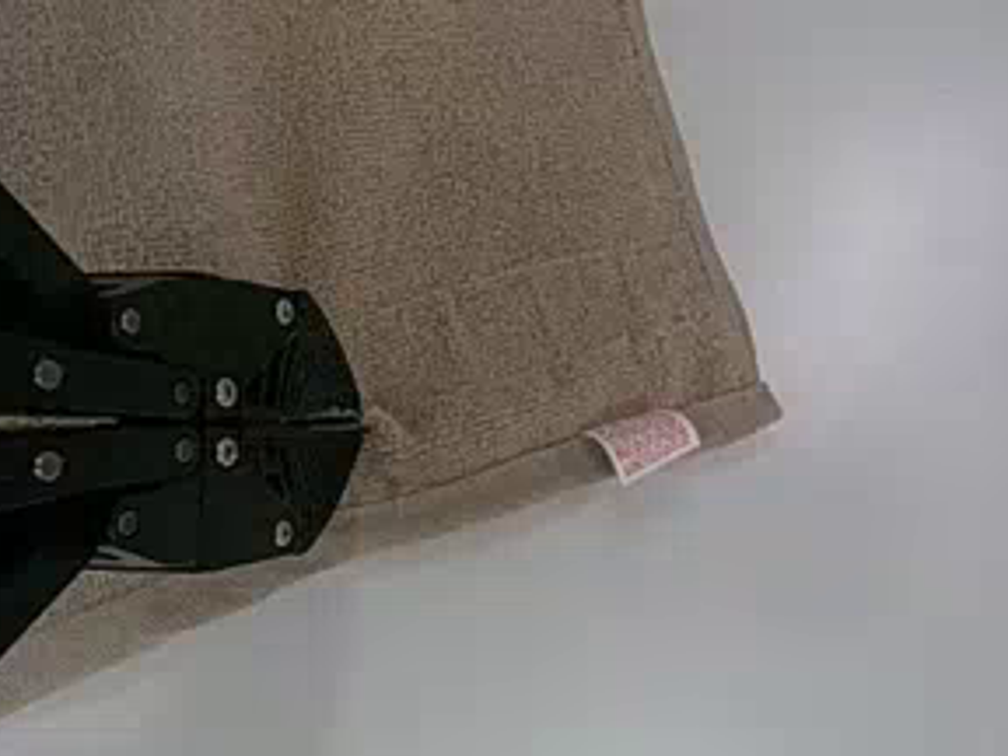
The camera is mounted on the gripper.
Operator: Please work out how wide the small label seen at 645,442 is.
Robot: It's about 1.8 cm across.
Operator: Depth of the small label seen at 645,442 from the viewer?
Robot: It's 23.7 cm away.
